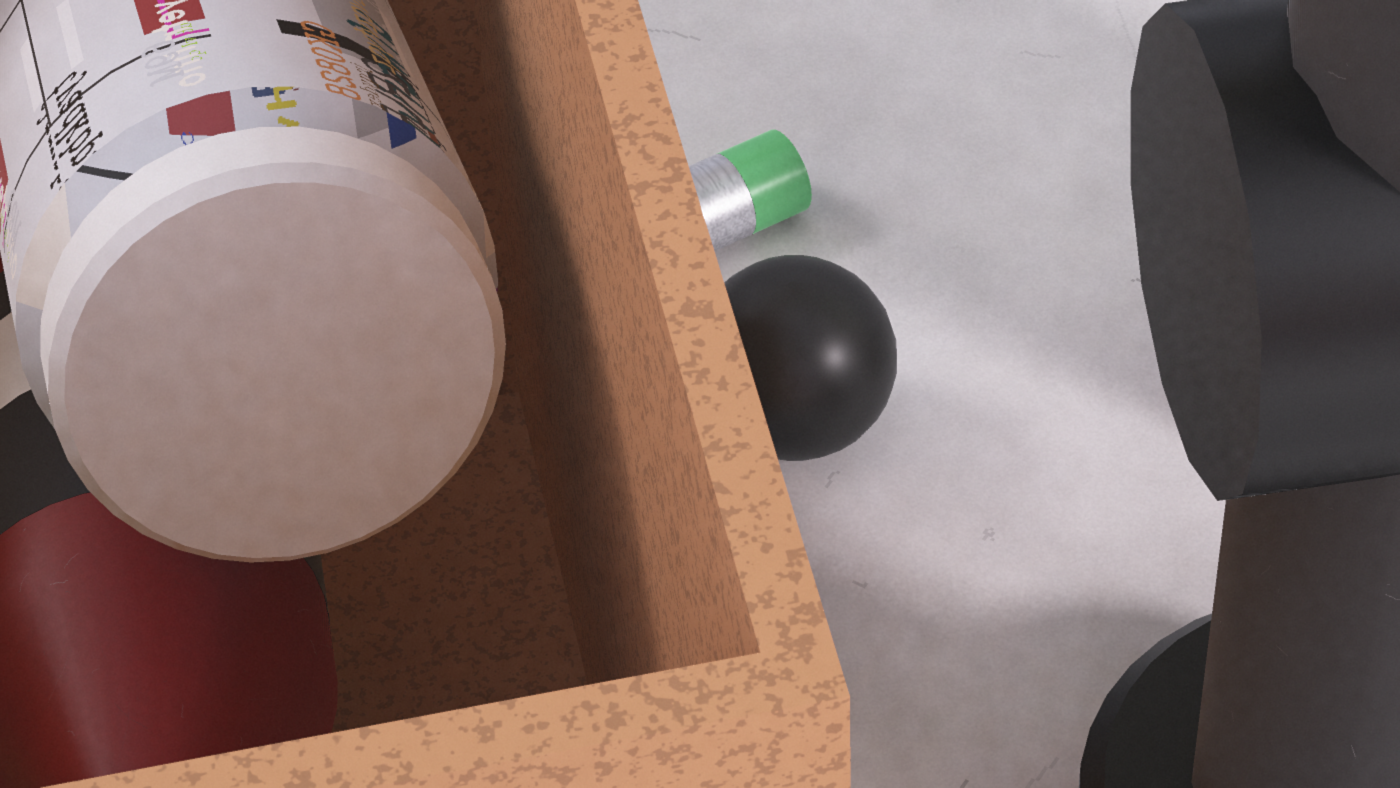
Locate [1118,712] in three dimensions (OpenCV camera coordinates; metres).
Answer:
(0.071, 0.054, 0.561)

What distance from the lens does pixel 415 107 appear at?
0.47 m

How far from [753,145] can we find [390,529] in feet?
0.38

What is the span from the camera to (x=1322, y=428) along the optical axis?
42.8cm

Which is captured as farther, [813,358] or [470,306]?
[813,358]

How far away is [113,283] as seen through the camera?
44.2cm

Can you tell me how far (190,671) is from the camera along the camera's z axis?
0.48 meters

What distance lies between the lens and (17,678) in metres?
0.48

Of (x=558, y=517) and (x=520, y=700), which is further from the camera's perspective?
(x=558, y=517)

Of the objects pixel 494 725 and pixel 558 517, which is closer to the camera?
pixel 494 725

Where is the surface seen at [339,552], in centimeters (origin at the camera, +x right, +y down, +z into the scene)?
(-6.9, 3.0, 63.4)

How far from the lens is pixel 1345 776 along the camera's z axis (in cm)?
50.6

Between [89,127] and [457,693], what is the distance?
18.0cm

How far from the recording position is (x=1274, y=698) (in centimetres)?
50.3

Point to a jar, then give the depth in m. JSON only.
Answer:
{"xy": [243, 266], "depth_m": 0.446}

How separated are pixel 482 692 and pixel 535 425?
53mm

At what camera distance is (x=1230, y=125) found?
421 mm

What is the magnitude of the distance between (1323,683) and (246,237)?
0.569ft
